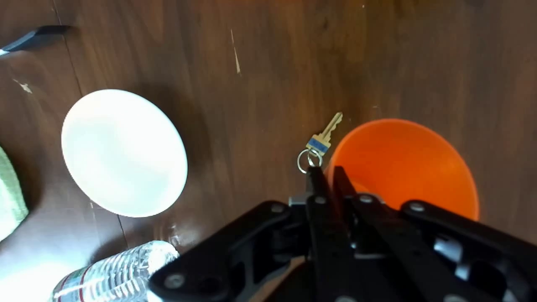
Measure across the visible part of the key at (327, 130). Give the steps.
Real size ≈ 4.5 cm
Opposite edges: (315, 150), (340, 112)
Size in pixels = √((340 − 315)² + (150 − 112)²) = 45 px
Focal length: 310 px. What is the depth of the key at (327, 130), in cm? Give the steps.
Distance = focal length × real size ÷ size in pixels = 310 × 4.5 ÷ 45 = 31.0 cm
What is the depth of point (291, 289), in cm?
8.4
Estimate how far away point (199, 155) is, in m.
0.339
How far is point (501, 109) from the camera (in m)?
0.278
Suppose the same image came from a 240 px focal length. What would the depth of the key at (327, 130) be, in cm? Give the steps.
Distance = focal length × real size ÷ size in pixels = 240 × 4.5 ÷ 45 = 24.0 cm
